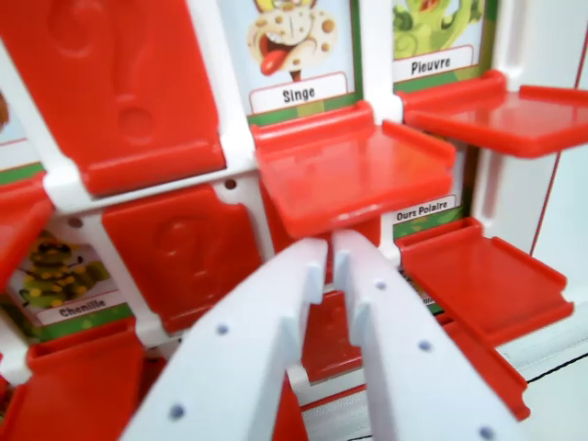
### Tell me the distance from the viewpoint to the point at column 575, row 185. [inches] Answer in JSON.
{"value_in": 3.7}

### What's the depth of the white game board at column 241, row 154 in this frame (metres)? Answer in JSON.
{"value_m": 0.063}

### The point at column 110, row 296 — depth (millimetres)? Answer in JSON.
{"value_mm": 80}

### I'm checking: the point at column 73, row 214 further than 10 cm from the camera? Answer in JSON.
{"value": false}

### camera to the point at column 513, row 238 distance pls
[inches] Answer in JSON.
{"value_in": 3.7}

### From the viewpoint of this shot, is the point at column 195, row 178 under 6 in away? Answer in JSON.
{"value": true}

